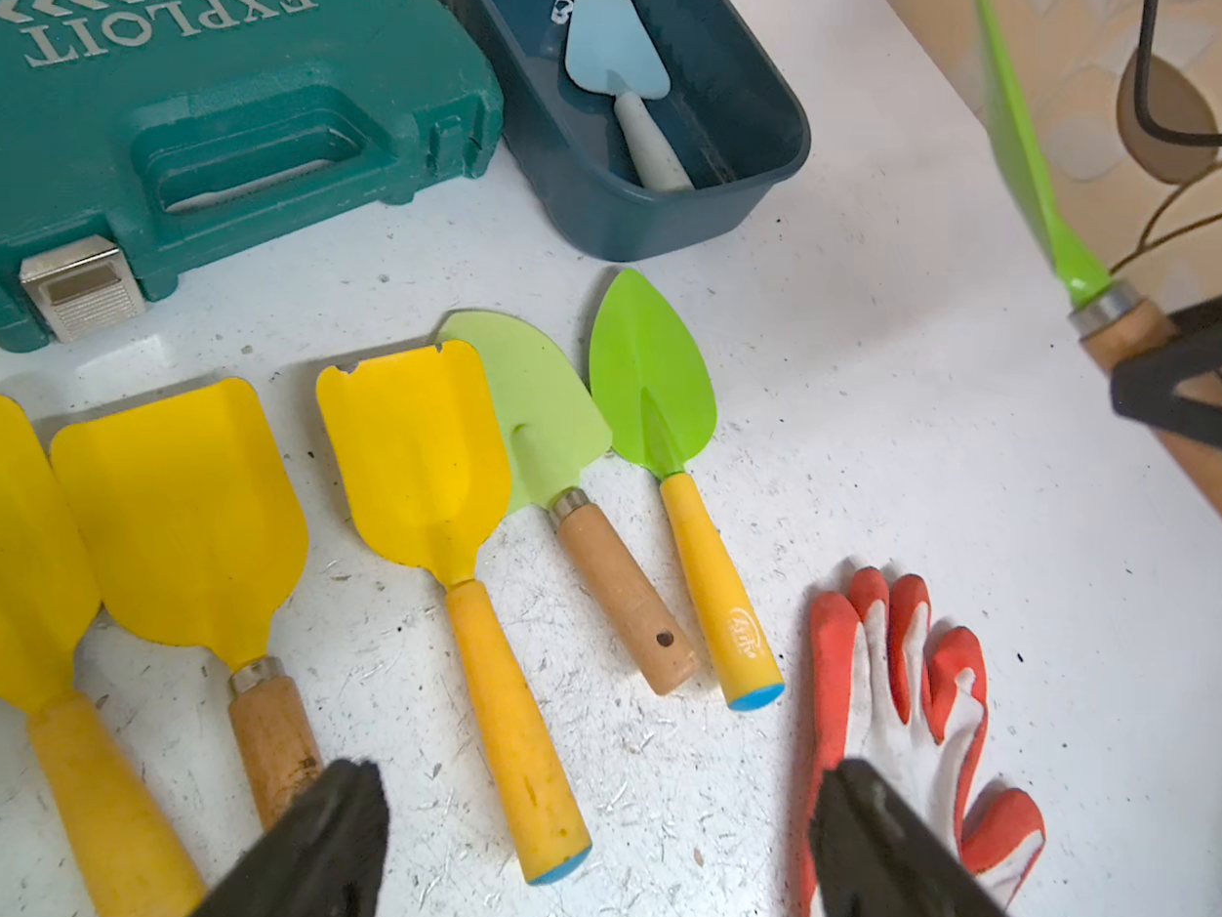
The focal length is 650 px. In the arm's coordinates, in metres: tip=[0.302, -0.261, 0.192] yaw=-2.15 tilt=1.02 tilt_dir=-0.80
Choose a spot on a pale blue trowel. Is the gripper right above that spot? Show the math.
Pale blue trowel: pixel (614, 63)
Where the gripper would land: (437, 808)
Offset right in the picture ~ 0.066 m
Offset up in the picture ~ 0.409 m
Picture right, in the arm's axes = (cos(yaw), sin(yaw)) = (cos(-2.15), sin(-2.15)) = (-0.547, -0.837)
Picture up, in the arm's axes = (-sin(yaw), cos(yaw)) = (0.837, -0.547)
Move = offset right * picture right + offset up * picture up = 0.066 * (-0.547, -0.837) + 0.409 * (0.837, -0.547) = (0.306, -0.279) m
New position = tip + move = (0.302, -0.261) + (0.306, -0.279) = (0.608, -0.540) m
Distance to move = sqrt(0.306**2 + (-0.279)**2) = 0.414 m
Lined up (within 0.02 m)? 0.414 >= 0.02, so no
